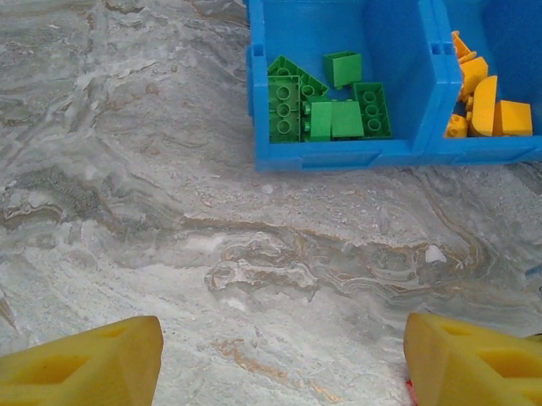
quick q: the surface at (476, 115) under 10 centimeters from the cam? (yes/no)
no
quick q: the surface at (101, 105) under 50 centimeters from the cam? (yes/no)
yes
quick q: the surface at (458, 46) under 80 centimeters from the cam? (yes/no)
yes
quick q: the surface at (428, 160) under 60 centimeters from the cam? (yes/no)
yes
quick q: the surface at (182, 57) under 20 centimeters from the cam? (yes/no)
no
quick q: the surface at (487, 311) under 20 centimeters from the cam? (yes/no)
no
